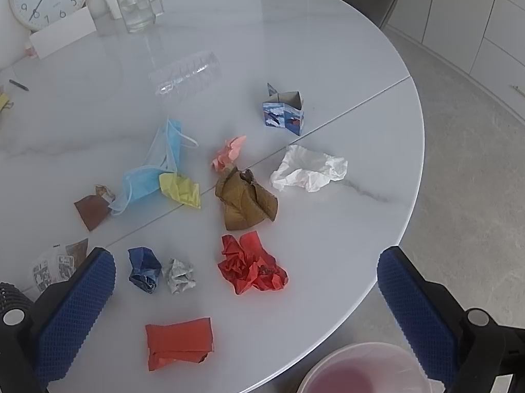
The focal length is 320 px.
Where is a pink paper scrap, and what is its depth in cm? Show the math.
Pixel: (228, 152)
Edges: (214, 170), (245, 136)
Apparent size = sqrt((245 - 214)^2 + (170 - 136)^2) = 46 px
Actual size: about 6.3 cm
Distance from the camera = focal length * actual size / apparent size = 320 * 6.3 / 46 = 43.8 cm
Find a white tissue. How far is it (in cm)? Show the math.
Pixel: (308, 171)
Edges: (278, 167), (347, 172)
Apparent size = sqrt((347 - 278)^2 + (172 - 167)^2) = 69 px
Actual size: about 9.1 cm
Distance from the camera = focal length * actual size / apparent size = 320 * 9.1 / 69 = 42.2 cm
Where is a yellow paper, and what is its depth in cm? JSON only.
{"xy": [182, 189], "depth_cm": 41.3}
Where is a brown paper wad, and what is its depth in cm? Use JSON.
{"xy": [245, 203], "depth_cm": 38.6}
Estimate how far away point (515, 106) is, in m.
1.358
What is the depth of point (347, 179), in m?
0.416
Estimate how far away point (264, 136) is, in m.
0.478
